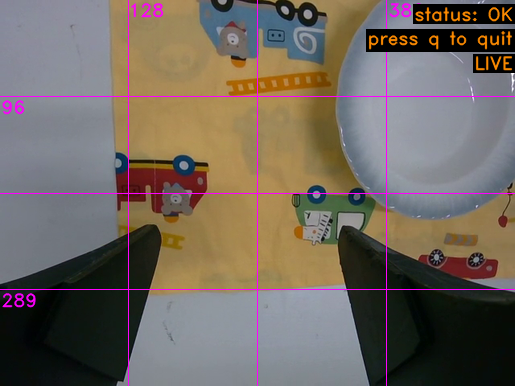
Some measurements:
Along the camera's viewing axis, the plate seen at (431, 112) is 0.297 meters out.
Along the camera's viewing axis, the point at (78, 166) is 0.256 meters out.
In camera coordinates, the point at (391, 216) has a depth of 0.319 meters.
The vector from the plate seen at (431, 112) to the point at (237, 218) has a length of 0.209 meters.
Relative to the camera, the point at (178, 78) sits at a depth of 0.259 meters.
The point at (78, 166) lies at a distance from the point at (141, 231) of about 0.162 meters.
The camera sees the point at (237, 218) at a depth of 0.289 meters.
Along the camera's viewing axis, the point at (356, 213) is 0.311 meters out.
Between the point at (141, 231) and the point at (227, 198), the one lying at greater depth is the point at (227, 198).
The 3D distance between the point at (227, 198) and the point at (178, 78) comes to 0.109 meters.
